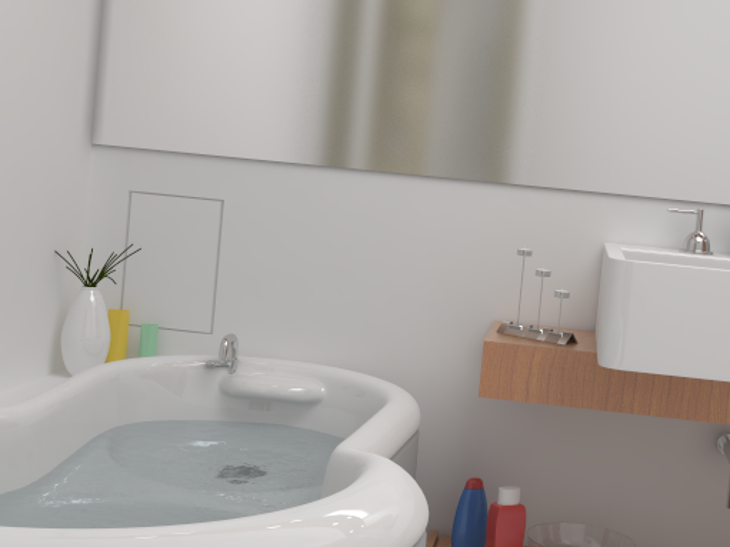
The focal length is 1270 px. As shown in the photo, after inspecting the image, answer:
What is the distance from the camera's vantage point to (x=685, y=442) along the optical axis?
3.01 metres

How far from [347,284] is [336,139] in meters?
0.36

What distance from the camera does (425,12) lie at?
3.02 meters

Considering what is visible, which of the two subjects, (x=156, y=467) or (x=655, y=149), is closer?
(x=156, y=467)

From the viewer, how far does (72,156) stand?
308cm

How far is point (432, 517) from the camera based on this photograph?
3.13 meters

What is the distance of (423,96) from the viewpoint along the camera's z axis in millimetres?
3037

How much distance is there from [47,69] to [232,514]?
1.18m

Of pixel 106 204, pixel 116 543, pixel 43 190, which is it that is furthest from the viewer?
pixel 106 204

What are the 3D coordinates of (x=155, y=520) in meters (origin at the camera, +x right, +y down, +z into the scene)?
(-0.35, 0.42, 2.20)

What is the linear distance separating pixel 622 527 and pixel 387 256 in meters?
0.87

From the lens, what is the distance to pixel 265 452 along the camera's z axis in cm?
273

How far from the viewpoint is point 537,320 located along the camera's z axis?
2.83 m

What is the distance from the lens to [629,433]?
3031 millimetres

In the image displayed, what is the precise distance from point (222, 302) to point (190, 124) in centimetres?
44

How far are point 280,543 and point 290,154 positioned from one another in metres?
1.74

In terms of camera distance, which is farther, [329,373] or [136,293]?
[136,293]

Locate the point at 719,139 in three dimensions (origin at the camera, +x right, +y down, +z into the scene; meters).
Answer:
(0.84, -0.32, 2.93)

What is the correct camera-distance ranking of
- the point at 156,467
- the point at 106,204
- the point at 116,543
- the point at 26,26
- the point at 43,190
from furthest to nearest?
1. the point at 106,204
2. the point at 43,190
3. the point at 26,26
4. the point at 156,467
5. the point at 116,543

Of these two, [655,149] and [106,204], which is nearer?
[655,149]

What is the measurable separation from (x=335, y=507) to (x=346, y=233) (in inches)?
62.0

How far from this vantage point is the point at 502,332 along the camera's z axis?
2855 mm

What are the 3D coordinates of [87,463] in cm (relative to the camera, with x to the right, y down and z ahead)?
(-53, 37, 253)
